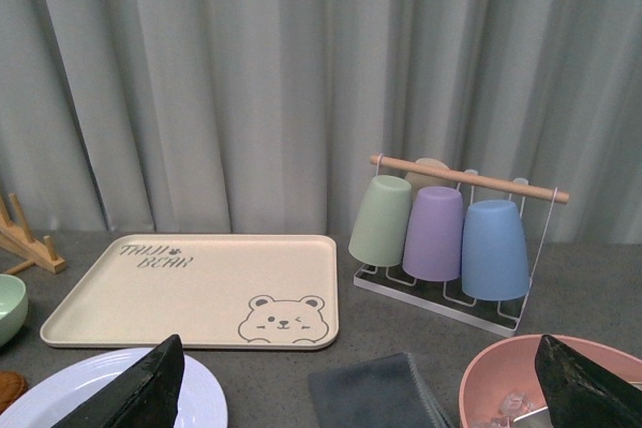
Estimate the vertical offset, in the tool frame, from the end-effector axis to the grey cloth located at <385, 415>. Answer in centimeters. Go 28.8 centimeters down.
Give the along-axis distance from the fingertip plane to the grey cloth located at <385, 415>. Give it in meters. That'd be 0.211 meters.
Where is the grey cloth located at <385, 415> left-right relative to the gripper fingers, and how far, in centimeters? Should be 6.1 centimeters to the right.
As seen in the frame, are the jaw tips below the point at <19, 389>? No.
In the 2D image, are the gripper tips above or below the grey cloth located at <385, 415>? In the 2D image, the gripper tips are above the grey cloth located at <385, 415>.
